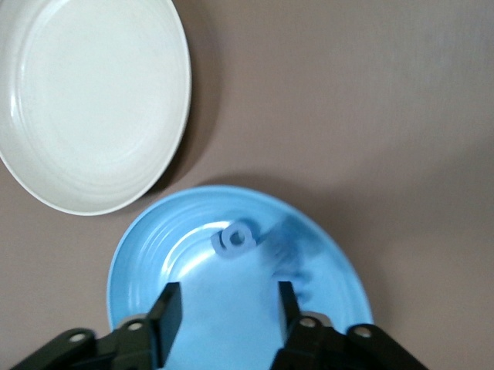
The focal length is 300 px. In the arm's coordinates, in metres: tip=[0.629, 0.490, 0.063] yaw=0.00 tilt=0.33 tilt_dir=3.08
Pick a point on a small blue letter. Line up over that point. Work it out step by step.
Small blue letter: at (234, 240)
Spot straight below the gripper: (258, 260)
Offset right in the picture ≈ -0.018 m
Offset up in the picture ≈ 0.015 m
Picture right, in the arm's axes = (cos(yaw), sin(yaw)) = (cos(0.00), sin(0.00)) = (1.000, 0.000)
Picture up, in the arm's axes = (-sin(yaw), cos(yaw)) = (0.000, 1.000)
Move = offset right · picture right + offset up · picture up = -0.018 · (1.000, 0.000) + 0.015 · (0.000, 1.000) = (-0.018, 0.015) m
New position = tip + move = (0.629, 0.490) + (-0.018, 0.015) = (0.611, 0.505) m
Length of the move = √((-0.018)² + 0.015²) = 0.023 m
Lined up already (within 0.02 m)? 0.023 ≥ 0.02, so no
